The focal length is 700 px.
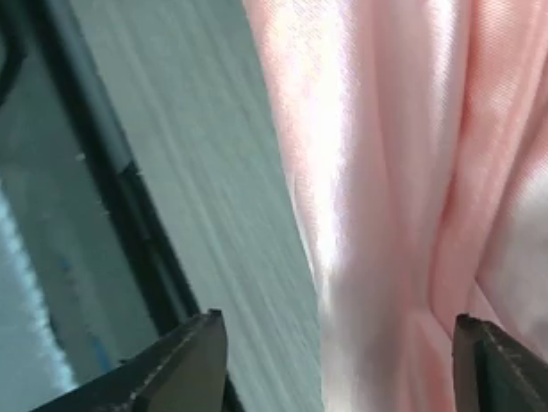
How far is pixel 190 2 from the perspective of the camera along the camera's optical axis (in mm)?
231

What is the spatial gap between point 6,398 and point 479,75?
1.470ft

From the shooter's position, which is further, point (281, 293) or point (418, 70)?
point (281, 293)

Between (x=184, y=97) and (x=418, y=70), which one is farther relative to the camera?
(x=184, y=97)

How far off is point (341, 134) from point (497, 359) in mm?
57

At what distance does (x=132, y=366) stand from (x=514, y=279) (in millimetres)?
85

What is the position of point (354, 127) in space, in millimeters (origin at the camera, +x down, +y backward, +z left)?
(-16, -145, -17)

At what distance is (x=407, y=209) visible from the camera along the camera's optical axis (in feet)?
0.501

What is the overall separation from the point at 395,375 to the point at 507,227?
4.1 cm

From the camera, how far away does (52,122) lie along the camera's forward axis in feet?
1.105

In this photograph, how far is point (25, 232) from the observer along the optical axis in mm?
387

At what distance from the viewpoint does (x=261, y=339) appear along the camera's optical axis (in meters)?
0.236

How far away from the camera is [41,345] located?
408mm

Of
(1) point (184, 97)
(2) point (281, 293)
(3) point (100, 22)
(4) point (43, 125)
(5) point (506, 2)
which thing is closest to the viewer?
(5) point (506, 2)

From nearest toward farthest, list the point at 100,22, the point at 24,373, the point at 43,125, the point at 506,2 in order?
the point at 506,2, the point at 100,22, the point at 43,125, the point at 24,373

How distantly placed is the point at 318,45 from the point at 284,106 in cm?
1.5

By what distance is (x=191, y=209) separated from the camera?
0.256 metres

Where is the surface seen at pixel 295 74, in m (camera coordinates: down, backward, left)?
(-0.028, -0.151, -0.005)

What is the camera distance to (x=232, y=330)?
250 millimetres

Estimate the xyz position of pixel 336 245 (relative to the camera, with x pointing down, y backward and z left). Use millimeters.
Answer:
(8, -149, -14)

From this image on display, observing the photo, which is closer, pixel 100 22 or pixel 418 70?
pixel 418 70

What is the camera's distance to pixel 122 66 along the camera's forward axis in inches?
10.85

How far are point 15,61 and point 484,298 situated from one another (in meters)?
0.271
